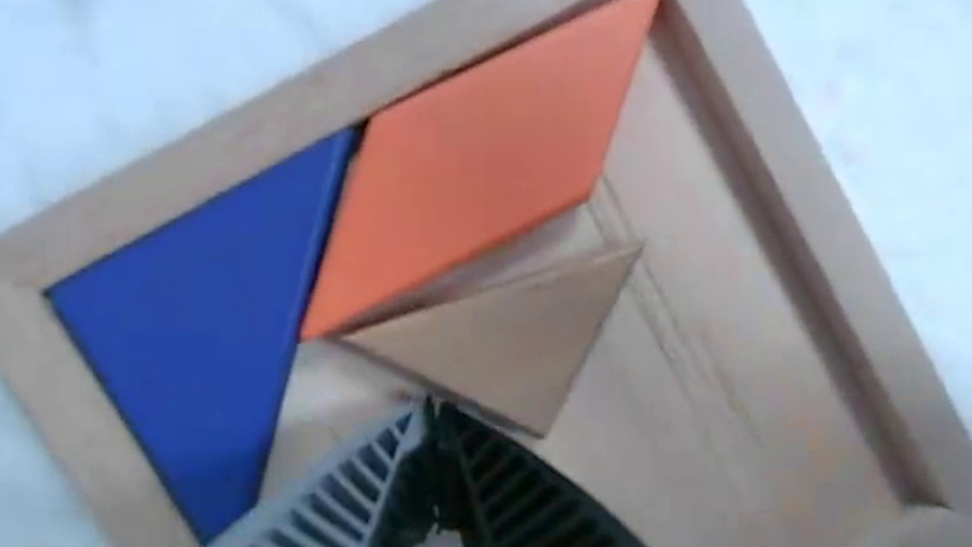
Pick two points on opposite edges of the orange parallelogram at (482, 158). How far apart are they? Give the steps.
True size ~ 2.6 cm
Opposite edges: (441, 80), (521, 232)
Size in pixels = sqrt((521 - 441)**2 + (232 - 80)**2) = 172 px
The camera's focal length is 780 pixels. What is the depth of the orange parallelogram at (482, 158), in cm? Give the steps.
Distance from the camera = focal length * true size / size in pixels = 780 * 2.6 / 172 = 11.8 cm
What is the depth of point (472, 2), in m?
0.12
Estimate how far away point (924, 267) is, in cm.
13.3
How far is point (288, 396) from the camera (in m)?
0.12
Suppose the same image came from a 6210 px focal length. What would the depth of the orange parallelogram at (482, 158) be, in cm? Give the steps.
Distance from the camera = focal length * true size / size in pixels = 6210 * 2.6 / 172 = 93.9 cm
